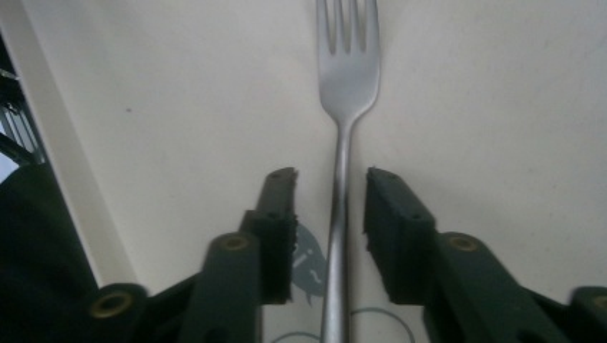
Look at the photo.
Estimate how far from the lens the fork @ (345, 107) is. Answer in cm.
12.0 centimeters
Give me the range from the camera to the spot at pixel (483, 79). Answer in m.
0.106 meters
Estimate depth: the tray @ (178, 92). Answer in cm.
14.6 centimeters
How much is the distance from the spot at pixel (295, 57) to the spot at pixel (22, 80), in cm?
15.6 centimeters
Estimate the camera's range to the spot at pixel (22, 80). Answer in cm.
16.9 centimeters
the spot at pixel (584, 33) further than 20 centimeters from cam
no
